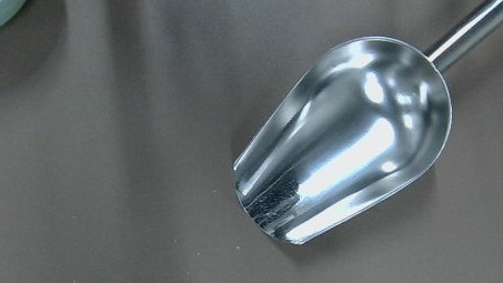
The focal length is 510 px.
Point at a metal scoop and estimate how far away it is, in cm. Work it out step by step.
Pixel: (362, 124)
Edge pixels: (353, 40), (447, 134)
Size in pixels = √((447 − 353)² + (134 − 40)²) = 133 px
True size ≈ 8.2 cm
Depth = focal length × true size ÷ size in pixels = 510 × 8.2 ÷ 133 = 31.4 cm
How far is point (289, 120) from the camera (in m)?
0.332
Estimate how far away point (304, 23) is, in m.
0.359
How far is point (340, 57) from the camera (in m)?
0.322
